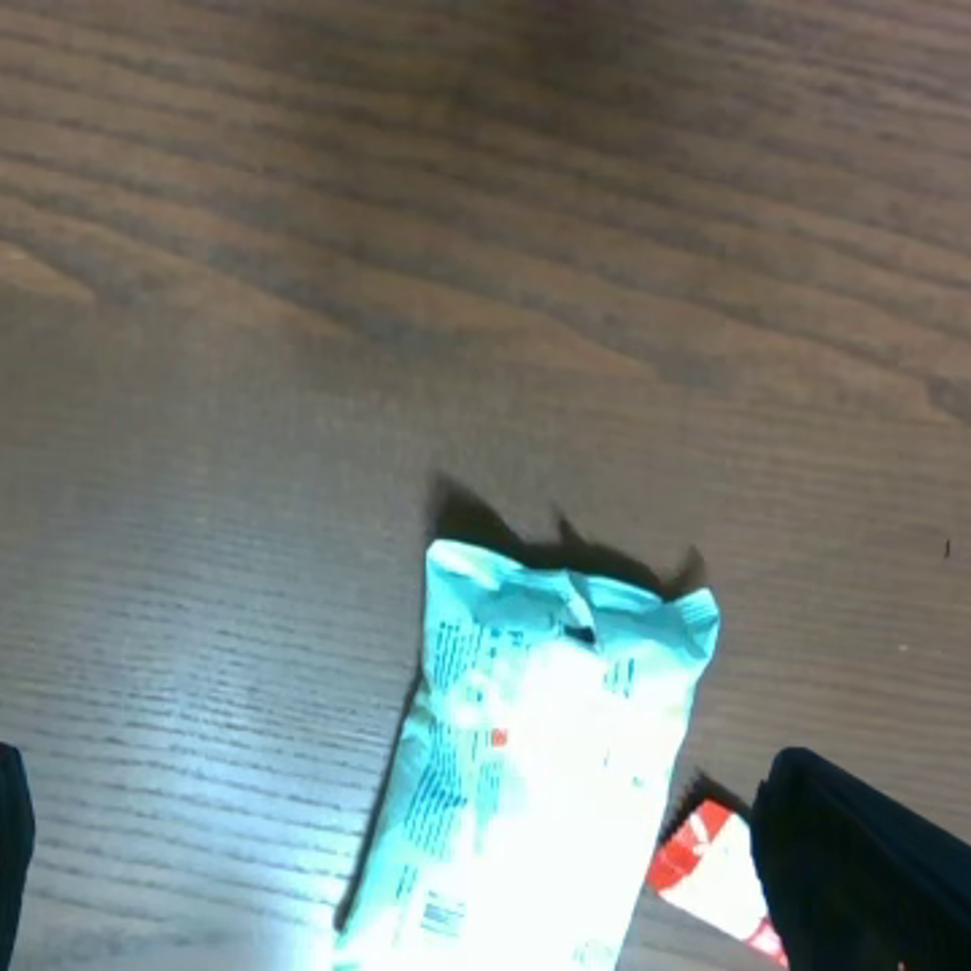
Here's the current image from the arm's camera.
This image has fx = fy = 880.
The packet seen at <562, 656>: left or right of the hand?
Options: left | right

right

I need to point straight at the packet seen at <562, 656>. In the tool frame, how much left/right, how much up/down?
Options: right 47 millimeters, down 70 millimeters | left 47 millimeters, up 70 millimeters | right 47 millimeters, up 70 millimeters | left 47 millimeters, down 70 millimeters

right 47 millimeters, down 70 millimeters

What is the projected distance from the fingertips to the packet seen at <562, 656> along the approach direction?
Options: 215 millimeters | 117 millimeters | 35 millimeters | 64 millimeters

117 millimeters

